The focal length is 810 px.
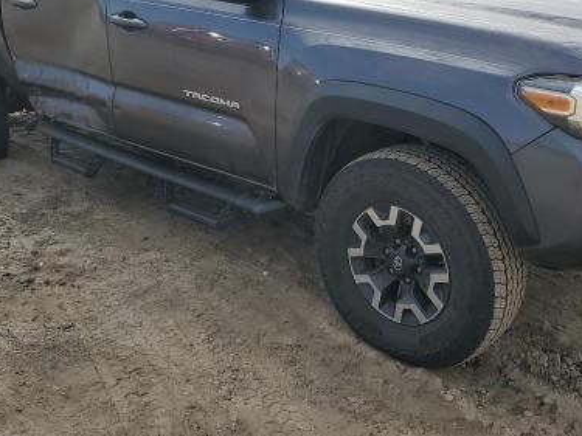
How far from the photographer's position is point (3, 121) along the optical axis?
17.9 feet

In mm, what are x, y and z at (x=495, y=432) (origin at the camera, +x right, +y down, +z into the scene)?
(723, 754, 2849)

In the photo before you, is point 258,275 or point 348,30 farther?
point 258,275

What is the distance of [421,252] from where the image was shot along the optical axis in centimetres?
302

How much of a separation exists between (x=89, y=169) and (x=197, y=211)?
1081mm

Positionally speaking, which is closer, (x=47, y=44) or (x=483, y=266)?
(x=483, y=266)

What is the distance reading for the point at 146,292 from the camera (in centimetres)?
387

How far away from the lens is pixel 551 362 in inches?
127

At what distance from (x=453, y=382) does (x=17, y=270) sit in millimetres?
2249

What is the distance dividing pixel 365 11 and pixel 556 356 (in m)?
1.59

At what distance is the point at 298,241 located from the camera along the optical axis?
14.4 feet

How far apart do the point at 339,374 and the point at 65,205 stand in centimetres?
241

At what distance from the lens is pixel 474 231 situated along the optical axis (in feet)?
9.22

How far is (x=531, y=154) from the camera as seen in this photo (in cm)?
259

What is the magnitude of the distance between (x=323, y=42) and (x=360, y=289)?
100cm

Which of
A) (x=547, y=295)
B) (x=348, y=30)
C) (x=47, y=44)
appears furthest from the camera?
(x=47, y=44)

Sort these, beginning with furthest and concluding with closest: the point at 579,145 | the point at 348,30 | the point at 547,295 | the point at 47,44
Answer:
1. the point at 47,44
2. the point at 547,295
3. the point at 348,30
4. the point at 579,145

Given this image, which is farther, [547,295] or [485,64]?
[547,295]

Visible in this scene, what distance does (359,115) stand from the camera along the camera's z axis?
3045mm

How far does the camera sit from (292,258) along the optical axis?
13.7ft

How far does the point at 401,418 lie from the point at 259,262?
1414 mm

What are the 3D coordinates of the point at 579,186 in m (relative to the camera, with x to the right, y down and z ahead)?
(0.92, -0.10, 2.52)

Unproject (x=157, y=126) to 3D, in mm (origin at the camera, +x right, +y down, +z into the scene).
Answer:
(-651, -450, 3970)
